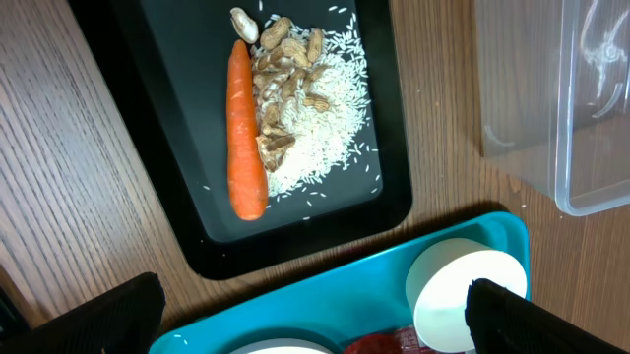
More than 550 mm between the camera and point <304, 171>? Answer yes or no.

no

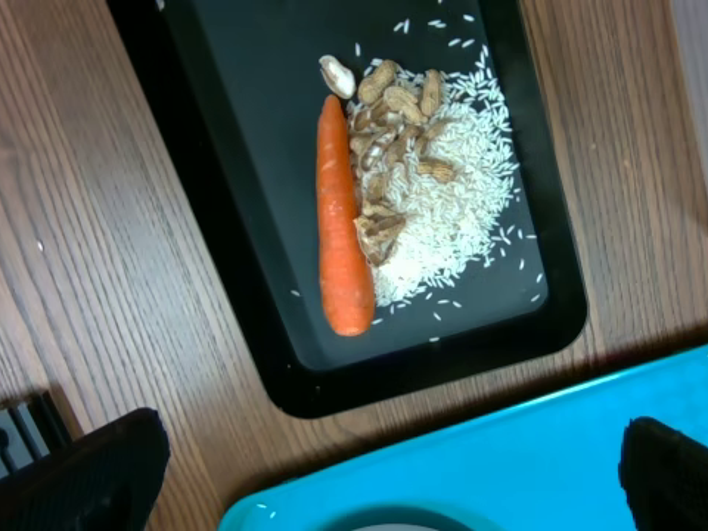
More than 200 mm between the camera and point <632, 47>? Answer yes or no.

yes

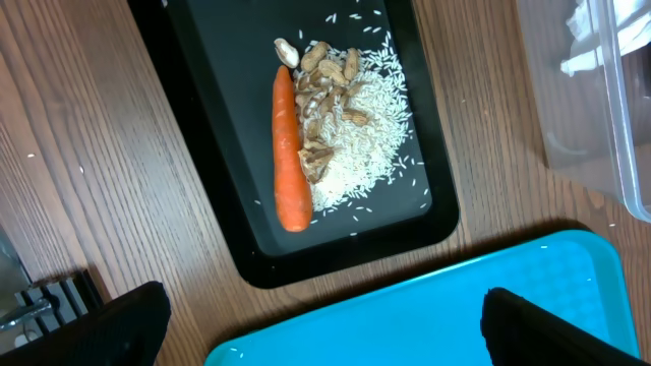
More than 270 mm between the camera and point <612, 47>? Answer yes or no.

no

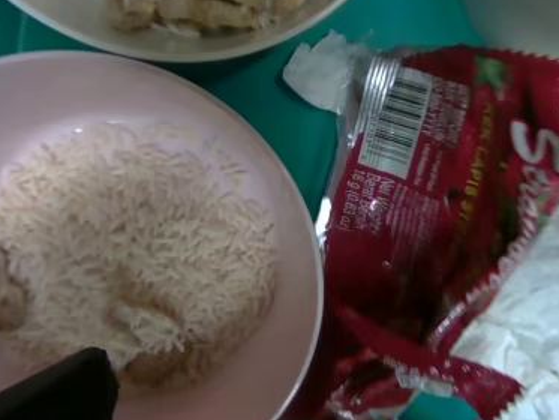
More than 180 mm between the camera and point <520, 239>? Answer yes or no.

no

